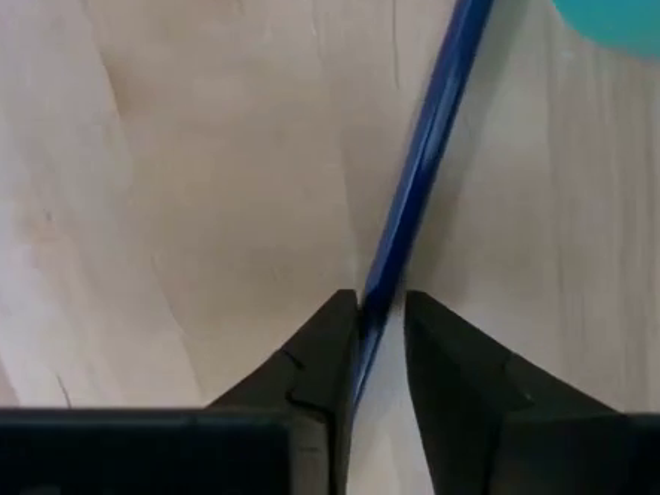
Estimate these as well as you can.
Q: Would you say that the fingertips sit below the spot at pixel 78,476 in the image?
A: No.
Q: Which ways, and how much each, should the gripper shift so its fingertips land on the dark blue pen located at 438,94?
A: Shift 9 millimetres to the right, 48 millimetres up and 6 millimetres forward.
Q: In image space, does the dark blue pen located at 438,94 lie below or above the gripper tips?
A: The dark blue pen located at 438,94 appears above the gripper tips in the image.
